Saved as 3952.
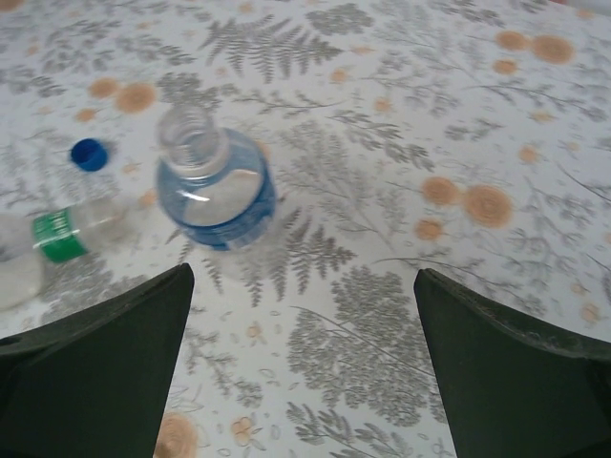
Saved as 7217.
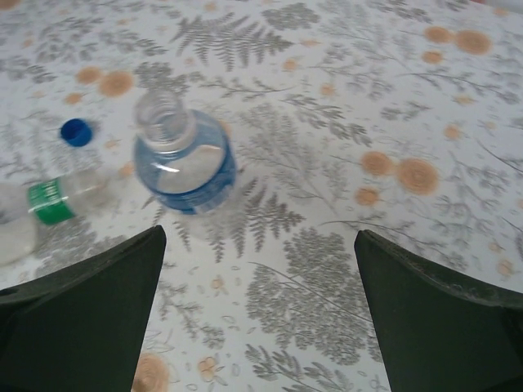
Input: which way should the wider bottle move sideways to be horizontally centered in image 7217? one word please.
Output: Right.
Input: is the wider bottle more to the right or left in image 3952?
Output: Left.
